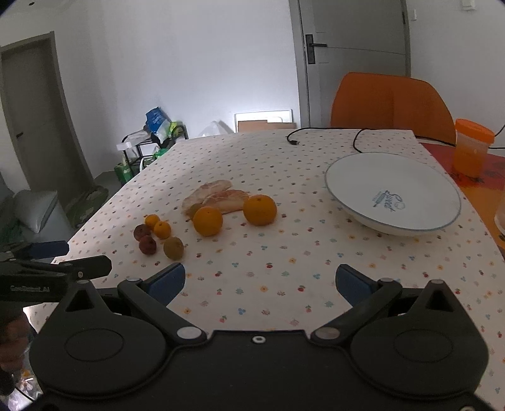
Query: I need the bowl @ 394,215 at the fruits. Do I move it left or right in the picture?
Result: Left
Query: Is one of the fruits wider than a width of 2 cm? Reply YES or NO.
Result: YES
